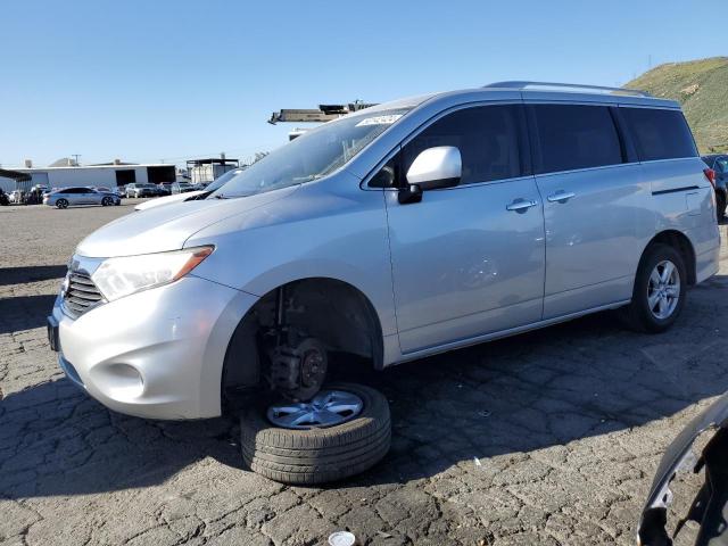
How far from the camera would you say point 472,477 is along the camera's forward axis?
2.92 metres

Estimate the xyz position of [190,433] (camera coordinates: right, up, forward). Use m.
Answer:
(-1.02, -0.95, 3.54)

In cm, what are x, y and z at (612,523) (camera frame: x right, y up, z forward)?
(103, -104, 251)

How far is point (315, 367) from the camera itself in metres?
3.22

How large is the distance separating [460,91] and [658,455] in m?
2.46

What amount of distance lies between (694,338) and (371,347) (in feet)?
10.2

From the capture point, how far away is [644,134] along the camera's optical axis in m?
4.99

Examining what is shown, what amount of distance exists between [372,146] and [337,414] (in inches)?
60.3

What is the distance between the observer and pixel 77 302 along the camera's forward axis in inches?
123

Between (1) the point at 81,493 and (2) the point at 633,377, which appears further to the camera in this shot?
(2) the point at 633,377

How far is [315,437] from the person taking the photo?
9.37 feet

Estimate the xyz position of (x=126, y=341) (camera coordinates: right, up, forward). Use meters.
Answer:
(-1.09, -0.32, 2.78)

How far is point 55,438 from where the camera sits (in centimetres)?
352

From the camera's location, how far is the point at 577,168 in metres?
4.38

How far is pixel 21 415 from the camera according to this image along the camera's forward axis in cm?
386

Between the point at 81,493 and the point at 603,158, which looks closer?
the point at 81,493

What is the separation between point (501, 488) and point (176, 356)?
1.62 meters

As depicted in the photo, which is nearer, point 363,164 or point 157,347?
point 157,347

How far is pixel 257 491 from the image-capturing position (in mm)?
2873

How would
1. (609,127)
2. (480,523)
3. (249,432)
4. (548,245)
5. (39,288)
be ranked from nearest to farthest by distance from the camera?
1. (480,523)
2. (249,432)
3. (548,245)
4. (609,127)
5. (39,288)

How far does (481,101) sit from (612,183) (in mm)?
1281

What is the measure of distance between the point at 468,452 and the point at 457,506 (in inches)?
21.1

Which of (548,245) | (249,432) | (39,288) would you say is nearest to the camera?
(249,432)
